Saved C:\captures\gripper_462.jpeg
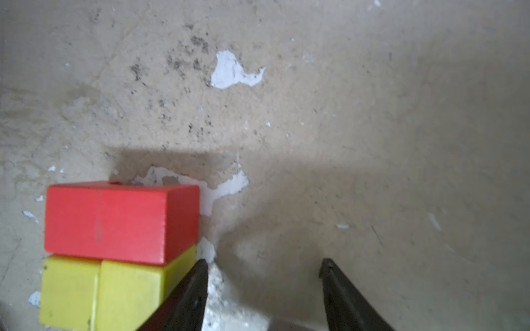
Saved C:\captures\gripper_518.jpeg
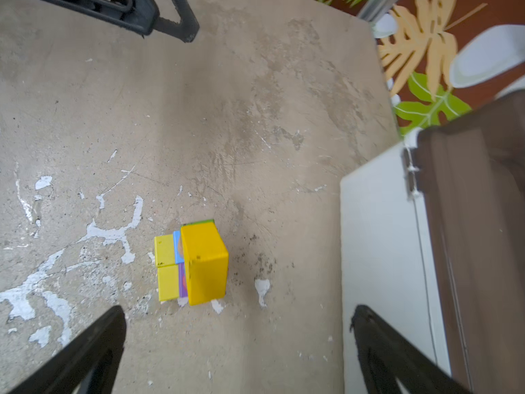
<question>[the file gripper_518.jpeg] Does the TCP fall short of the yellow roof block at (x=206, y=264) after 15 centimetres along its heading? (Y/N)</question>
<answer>N</answer>
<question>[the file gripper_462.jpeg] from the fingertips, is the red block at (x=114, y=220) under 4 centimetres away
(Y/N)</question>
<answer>N</answer>
